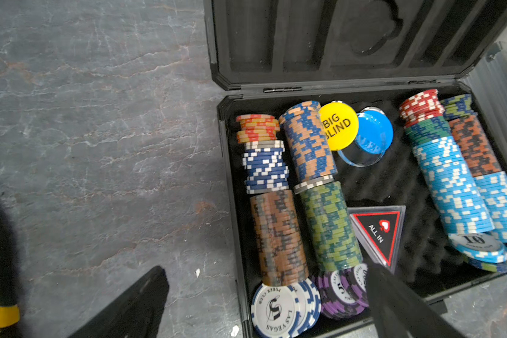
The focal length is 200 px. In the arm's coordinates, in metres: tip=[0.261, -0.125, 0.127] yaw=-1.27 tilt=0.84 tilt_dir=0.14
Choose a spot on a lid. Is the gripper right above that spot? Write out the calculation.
Lid: pixel (284, 35)
Where the gripper would land: (247, 261)
Offset right in the image ≈ 0.021 m
Offset up in the image ≈ 0.177 m
Image right, in the arm's axes = (cos(yaw), sin(yaw)) = (cos(-1.27), sin(-1.27)) = (0.296, -0.955)
Image up, in the arm's axes = (-sin(yaw), cos(yaw)) = (0.955, 0.296)
Move = offset right × image right + offset up × image up = 0.021 × (0.296, -0.955) + 0.177 × (0.955, 0.296) = (0.175, 0.032) m
Goal = tip + move = (0.261, -0.125) + (0.175, 0.032) = (0.436, -0.093) m
Length of the move = √(0.175² + 0.032²) = 0.178 m
Lined up (within 0.02 m)? 0.178 ≥ 0.02, so no
